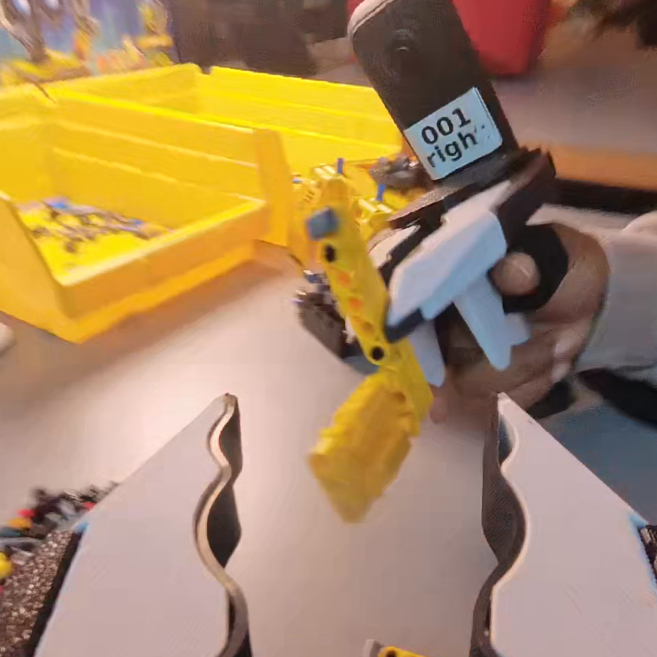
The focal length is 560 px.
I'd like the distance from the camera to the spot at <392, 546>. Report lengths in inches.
9.9 inches
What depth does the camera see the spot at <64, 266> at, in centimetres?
51.7 centimetres
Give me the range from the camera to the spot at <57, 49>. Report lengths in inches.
26.3 inches
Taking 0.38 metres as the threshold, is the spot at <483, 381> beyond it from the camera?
Nope
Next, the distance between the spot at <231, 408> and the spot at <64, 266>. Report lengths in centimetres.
43.9 centimetres
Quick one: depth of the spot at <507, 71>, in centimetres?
101.0 centimetres
